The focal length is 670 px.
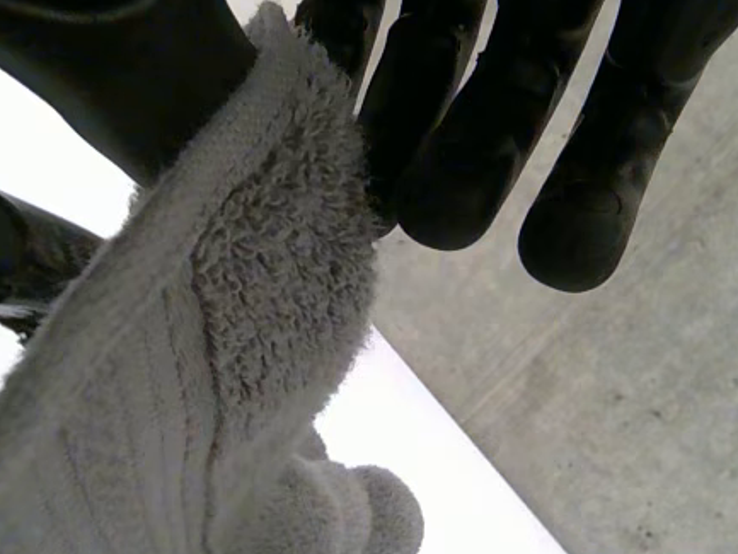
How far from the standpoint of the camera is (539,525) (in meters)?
0.701

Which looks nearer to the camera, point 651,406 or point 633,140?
point 633,140

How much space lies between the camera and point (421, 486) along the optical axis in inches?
24.36

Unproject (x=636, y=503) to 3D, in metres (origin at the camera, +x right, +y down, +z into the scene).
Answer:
(0.266, 0.225, 0.663)

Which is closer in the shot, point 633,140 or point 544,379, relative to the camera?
point 633,140

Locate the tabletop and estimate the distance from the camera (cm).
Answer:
(483,551), 61.1 cm

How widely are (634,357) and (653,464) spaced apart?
0.349 feet

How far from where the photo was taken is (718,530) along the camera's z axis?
0.623 metres

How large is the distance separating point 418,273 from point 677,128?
1.056 feet

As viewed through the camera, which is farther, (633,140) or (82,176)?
(82,176)

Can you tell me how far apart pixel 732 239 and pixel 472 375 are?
0.300 metres

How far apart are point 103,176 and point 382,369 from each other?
0.358 m

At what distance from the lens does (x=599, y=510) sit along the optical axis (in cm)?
68.1

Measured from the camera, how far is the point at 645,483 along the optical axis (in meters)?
0.662

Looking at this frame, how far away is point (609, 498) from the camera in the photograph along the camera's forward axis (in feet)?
2.224

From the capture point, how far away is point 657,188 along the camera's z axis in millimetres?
684

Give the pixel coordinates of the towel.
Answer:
[159,484]

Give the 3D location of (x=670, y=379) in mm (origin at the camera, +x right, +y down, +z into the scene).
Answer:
(296, 100, 659)

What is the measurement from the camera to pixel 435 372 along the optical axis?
795 mm
